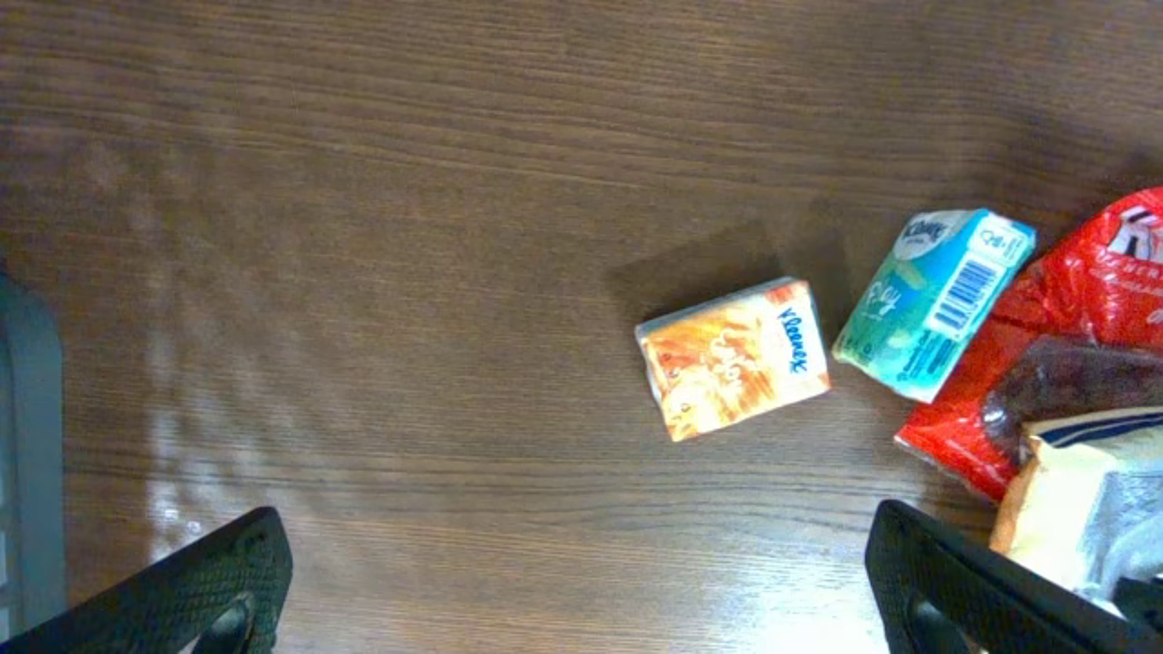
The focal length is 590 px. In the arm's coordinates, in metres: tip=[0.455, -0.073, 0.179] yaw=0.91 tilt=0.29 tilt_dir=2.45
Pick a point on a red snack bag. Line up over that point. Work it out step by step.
Red snack bag: at (1083, 293)
Spot straight below the gripper: (577, 332)
Error right in the picture ≈ 0.217 m
Error up in the picture ≈ 0.024 m
Picture right, in the arm's axes = (cos(yaw), sin(yaw)) = (cos(0.91), sin(0.91)) = (0.614, 0.790)
Picture up, in the arm's axes = (-sin(yaw), cos(yaw)) = (-0.790, 0.614)
Move = error right * picture right + error up * picture up = 0.217 * (0.614, 0.790) + 0.024 * (-0.790, 0.614) = (0.114, 0.186) m
Target = tip + move = (0.455, -0.073) + (0.114, 0.186) = (0.569, 0.113) m
Length of the move = sqrt(0.114^2 + 0.186^2) = 0.218 m
Already lined up (within 0.02 m)? 0.218 >= 0.02, so no
